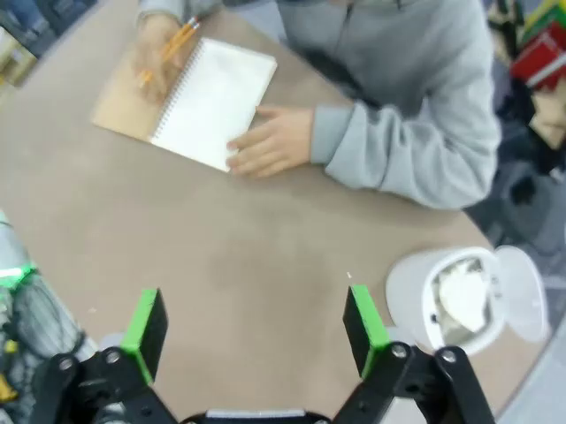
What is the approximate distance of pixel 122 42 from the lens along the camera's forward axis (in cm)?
50.7

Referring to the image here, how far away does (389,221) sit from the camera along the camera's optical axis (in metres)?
0.489

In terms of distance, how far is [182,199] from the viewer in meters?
0.484

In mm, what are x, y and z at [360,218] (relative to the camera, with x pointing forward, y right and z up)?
(488, 119, -1)

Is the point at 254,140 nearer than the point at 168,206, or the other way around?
the point at 254,140

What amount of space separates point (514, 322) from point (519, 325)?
0.056 feet

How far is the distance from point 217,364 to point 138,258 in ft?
0.685

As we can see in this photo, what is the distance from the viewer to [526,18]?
145.4 centimetres

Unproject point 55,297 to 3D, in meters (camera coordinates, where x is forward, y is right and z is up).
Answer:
(0.594, -0.525, -0.182)

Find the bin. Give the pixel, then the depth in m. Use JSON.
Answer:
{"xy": [407, 296], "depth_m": 0.394}

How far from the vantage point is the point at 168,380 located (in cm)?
45.4

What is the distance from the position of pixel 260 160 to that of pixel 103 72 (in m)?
0.374

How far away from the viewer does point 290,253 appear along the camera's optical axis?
0.481 m

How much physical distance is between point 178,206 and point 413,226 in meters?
0.374

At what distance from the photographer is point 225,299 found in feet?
1.547

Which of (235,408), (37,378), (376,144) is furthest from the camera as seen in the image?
(37,378)

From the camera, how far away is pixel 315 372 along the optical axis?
0.463m

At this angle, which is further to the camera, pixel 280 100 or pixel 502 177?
pixel 502 177
